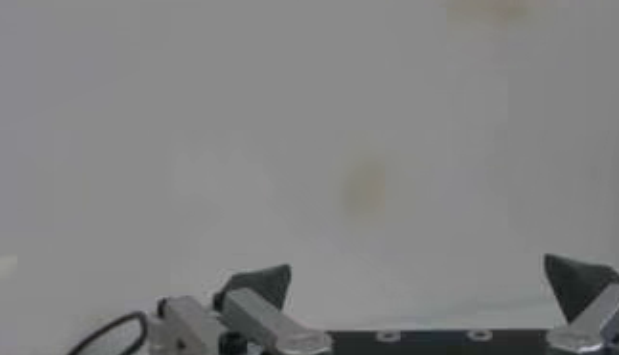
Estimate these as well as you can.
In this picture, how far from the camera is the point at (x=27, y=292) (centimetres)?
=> About 68.7cm.
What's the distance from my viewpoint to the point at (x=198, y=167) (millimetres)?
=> About 647mm.
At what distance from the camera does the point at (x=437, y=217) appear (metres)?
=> About 0.639m.
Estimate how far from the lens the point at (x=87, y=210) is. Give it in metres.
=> About 0.665m.
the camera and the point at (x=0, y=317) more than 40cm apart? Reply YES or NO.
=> YES.
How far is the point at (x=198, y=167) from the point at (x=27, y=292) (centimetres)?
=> About 21.7cm.
